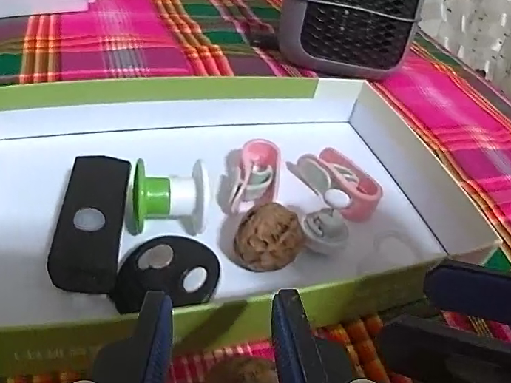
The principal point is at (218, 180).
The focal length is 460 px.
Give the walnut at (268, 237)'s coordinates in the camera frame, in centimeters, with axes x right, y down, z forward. [1.9, 2.1, 18.9]
